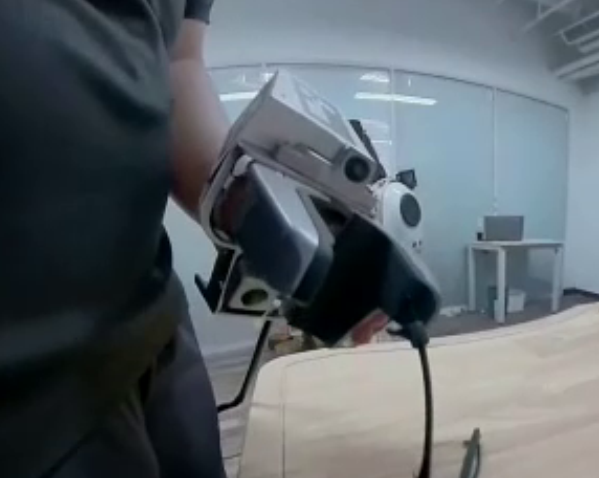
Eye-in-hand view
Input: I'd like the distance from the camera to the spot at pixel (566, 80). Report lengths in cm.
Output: 297
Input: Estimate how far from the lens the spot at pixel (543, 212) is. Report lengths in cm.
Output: 303
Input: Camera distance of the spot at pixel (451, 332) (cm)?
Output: 252
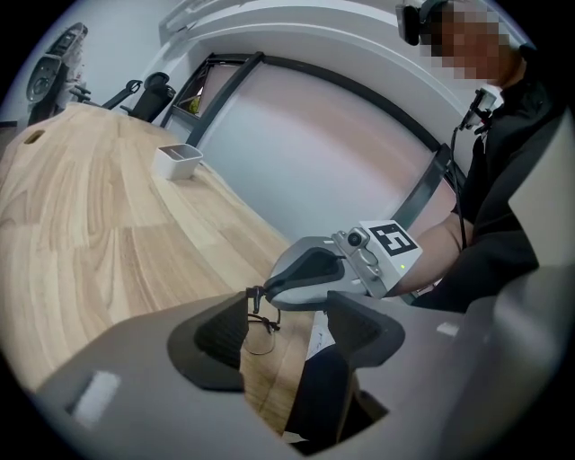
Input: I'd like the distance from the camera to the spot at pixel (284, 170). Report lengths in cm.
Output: 91
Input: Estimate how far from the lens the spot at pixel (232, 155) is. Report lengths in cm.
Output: 102
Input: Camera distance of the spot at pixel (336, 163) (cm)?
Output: 80
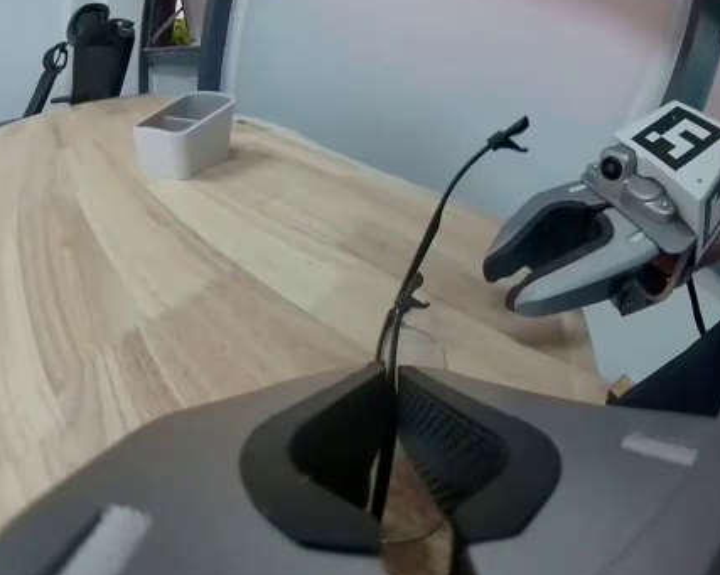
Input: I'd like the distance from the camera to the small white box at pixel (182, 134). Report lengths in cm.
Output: 23
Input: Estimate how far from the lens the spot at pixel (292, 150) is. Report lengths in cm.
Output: 42
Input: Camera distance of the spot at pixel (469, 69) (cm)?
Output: 52
